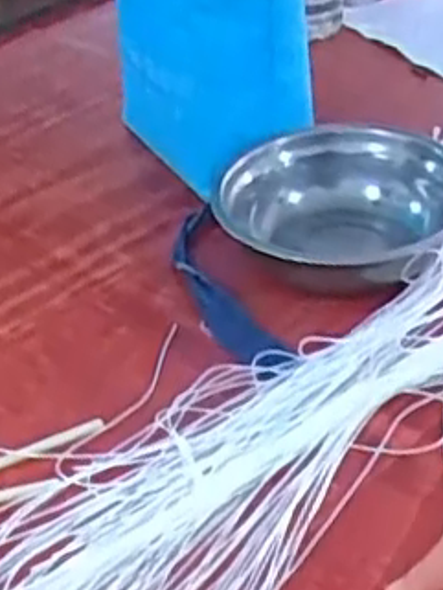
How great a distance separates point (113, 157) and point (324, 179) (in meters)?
0.184

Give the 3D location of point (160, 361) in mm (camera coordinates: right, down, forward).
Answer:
(-36, 39, 615)

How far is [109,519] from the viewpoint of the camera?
512mm

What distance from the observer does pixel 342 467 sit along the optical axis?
536mm

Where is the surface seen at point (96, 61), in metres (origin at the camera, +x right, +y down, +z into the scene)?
(-0.112, -0.208, 0.945)

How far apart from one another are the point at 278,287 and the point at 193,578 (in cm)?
22.7

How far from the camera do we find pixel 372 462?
0.536m

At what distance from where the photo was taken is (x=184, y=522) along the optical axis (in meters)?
0.505

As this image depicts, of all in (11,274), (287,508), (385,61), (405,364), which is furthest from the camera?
(385,61)

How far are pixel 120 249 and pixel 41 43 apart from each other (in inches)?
15.00

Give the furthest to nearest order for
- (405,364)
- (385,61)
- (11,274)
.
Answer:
(385,61) → (11,274) → (405,364)

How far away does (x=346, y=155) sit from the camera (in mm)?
728

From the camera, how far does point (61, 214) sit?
751mm

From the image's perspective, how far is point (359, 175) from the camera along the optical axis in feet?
2.383

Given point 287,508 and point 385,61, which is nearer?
point 287,508

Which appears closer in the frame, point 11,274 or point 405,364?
point 405,364

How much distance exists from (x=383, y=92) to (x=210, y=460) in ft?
1.789

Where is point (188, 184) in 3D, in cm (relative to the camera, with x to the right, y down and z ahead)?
(-2.4, -8.0, 77.0)

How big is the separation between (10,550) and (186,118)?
34.1cm

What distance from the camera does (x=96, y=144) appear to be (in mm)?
835

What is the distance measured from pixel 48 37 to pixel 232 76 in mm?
379

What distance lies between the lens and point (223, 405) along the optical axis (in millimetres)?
573

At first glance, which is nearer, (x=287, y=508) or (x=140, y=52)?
(x=287, y=508)
